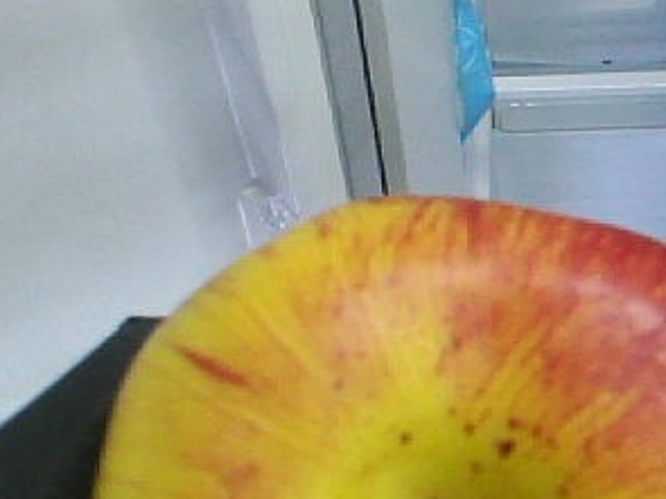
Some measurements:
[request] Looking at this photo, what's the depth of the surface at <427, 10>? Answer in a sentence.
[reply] From where the picture was taken, the surface at <427, 10> is about 59.5 centimetres away.
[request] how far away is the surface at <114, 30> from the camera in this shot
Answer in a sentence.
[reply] The distance from the camera to the surface at <114, 30> comes out to 43.1 centimetres.
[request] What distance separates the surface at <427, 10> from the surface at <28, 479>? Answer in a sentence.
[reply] The estimated distance from the surface at <28, 479> to the surface at <427, 10> is 53.4 centimetres.
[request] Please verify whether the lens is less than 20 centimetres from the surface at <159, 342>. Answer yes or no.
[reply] Yes
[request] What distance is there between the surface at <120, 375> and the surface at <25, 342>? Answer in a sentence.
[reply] The real-world distance between the surface at <120, 375> and the surface at <25, 342> is approximately 43.1 centimetres.
